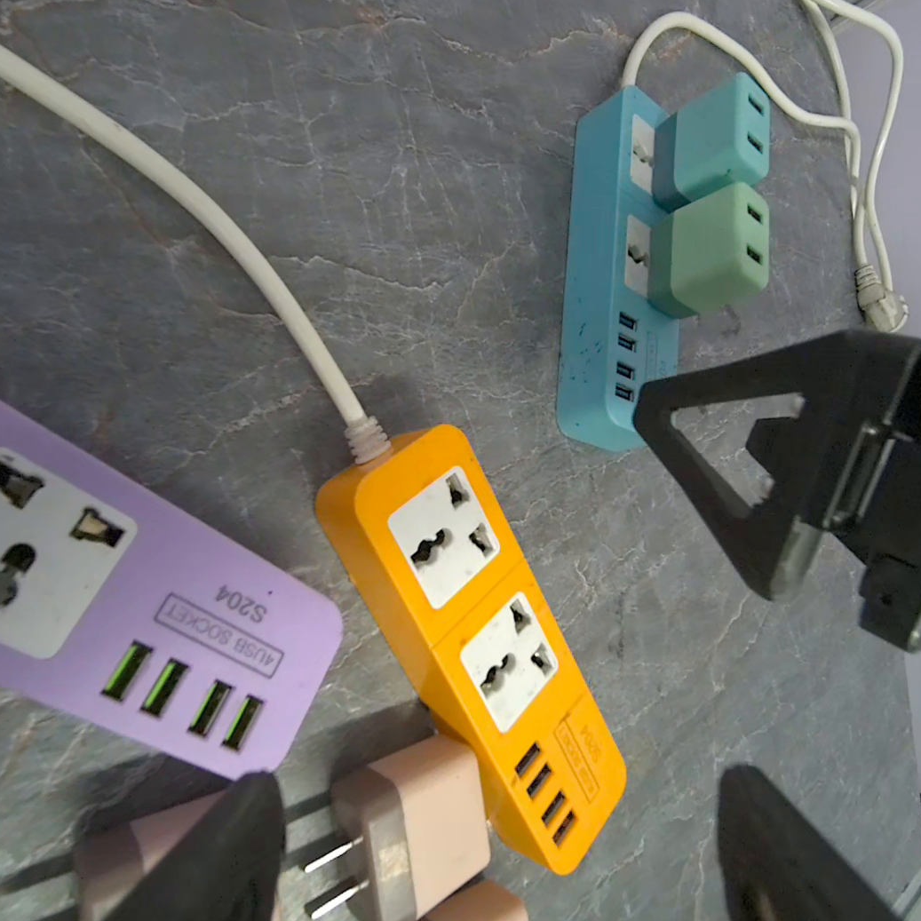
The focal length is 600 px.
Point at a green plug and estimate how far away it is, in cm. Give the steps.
Pixel: (711, 239)
Edge pixels: (649, 251), (768, 251)
Size in pixels = 768 - 649 = 119 px
Physical size ≈ 5.0 cm
Distance = focal length * physical size / size in pixels = 600 * 5.0 / 119 = 25.2 cm
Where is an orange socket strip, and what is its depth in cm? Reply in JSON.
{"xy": [409, 512], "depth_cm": 19.3}
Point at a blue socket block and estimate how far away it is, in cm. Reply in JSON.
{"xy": [616, 335], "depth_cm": 26.4}
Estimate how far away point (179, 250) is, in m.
0.188
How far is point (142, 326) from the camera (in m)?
0.179
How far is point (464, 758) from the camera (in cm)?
20.4
